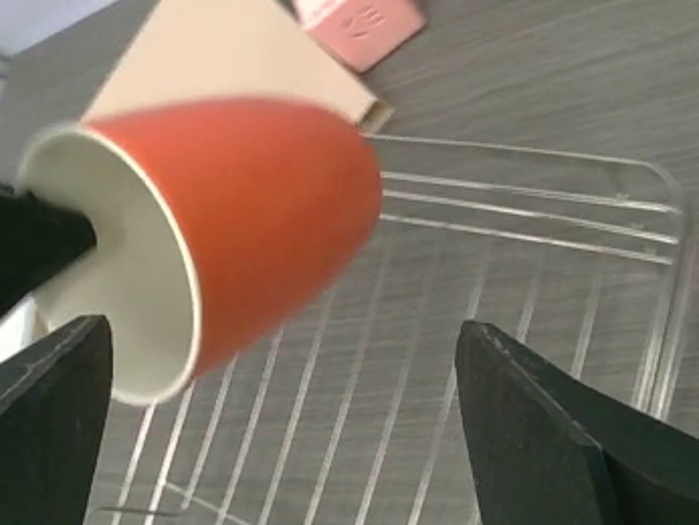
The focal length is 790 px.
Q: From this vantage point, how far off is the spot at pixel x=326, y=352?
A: 49.6 centimeters
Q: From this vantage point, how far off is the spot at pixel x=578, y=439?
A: 8.9 centimeters
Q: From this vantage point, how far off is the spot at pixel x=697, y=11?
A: 41.8 centimeters
